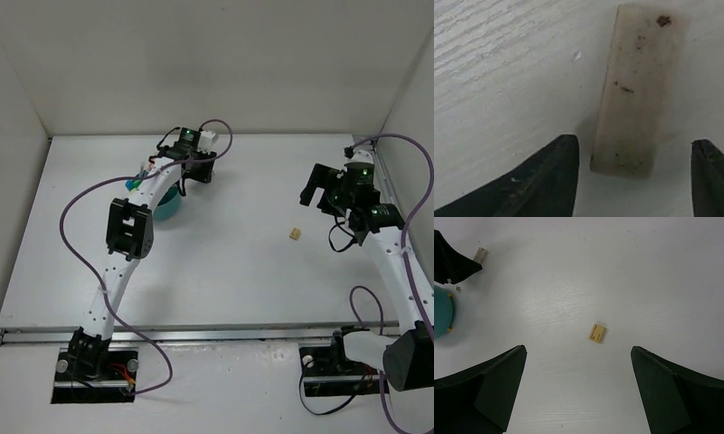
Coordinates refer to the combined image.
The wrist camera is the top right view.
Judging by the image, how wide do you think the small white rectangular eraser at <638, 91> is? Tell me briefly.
Somewhere near 2.0 centimetres.
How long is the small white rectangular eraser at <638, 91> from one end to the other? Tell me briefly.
Around 5.6 centimetres, longest side.
